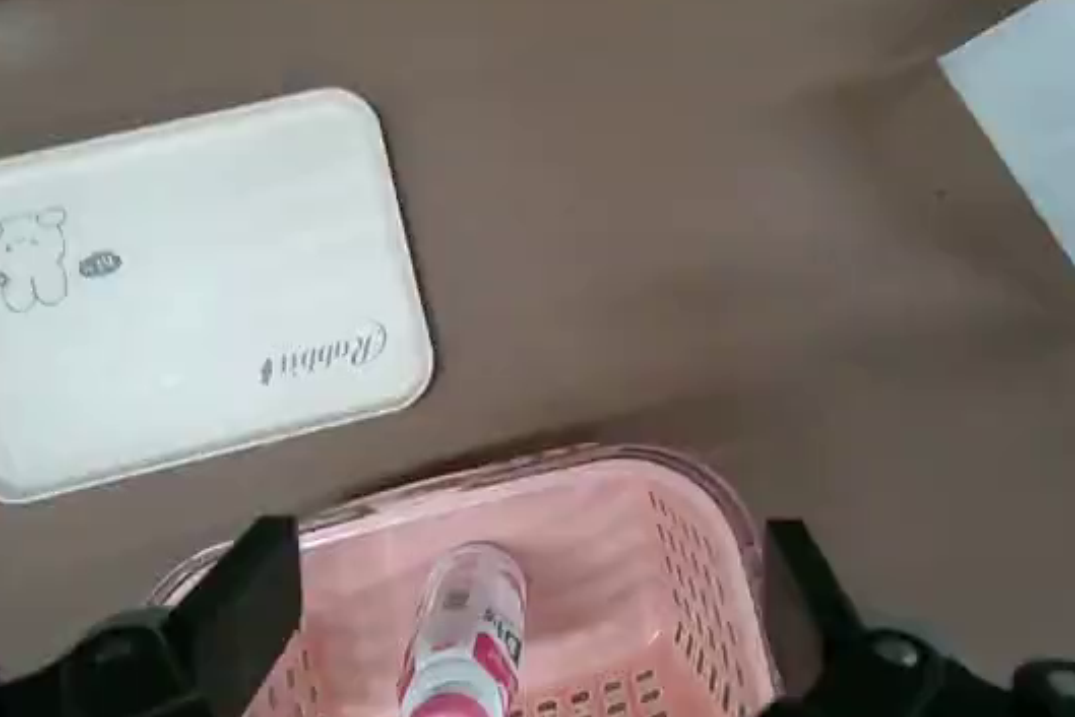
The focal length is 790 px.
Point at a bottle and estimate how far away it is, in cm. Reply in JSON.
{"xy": [458, 667], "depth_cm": 36.3}
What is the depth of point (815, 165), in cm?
55.6
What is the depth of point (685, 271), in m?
0.548
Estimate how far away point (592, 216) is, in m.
0.545
